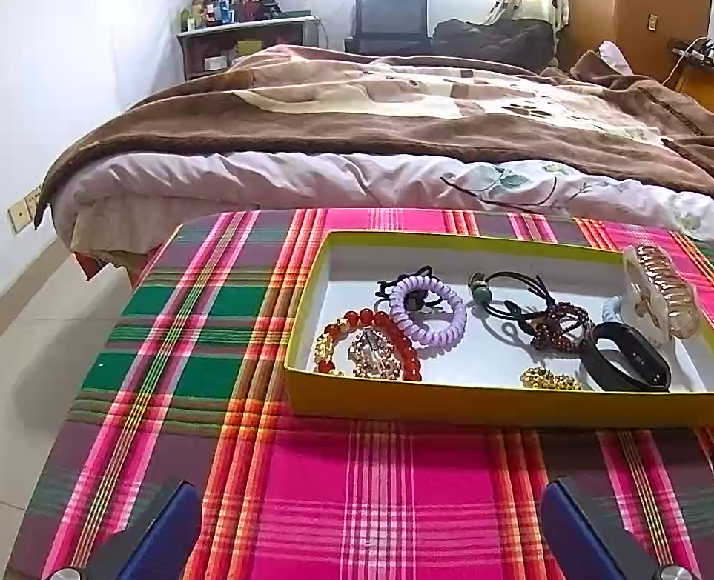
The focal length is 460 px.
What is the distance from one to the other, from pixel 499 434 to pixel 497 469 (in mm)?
23

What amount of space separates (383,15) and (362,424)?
2.785 meters

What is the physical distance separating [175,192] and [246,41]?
2.103 metres

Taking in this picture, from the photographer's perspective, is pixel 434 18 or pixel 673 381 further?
pixel 434 18

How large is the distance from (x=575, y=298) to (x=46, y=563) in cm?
38.7

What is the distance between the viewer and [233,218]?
0.441m

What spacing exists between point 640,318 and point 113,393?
0.365m

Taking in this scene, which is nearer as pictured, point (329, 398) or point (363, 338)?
point (329, 398)

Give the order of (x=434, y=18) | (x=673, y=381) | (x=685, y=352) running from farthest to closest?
(x=434, y=18), (x=685, y=352), (x=673, y=381)

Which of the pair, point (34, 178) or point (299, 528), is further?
point (34, 178)

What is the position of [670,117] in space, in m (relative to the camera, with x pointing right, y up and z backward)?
(1.084, 0.659, -1.251)

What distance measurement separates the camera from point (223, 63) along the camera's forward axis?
7.645 feet

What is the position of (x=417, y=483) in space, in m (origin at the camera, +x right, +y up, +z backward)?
(0.029, -0.093, -0.204)

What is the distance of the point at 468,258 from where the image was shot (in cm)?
34.0

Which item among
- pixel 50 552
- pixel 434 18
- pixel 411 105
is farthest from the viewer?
pixel 434 18

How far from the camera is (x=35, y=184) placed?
4.183 ft

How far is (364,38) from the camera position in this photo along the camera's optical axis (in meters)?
2.477

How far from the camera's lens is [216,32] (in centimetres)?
226.8

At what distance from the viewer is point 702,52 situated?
142.9 cm

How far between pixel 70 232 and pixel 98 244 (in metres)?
0.085

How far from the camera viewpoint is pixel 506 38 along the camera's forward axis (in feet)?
7.232

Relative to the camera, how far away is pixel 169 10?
201.8cm

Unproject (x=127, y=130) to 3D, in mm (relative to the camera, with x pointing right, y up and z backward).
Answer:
(-420, 306, -730)
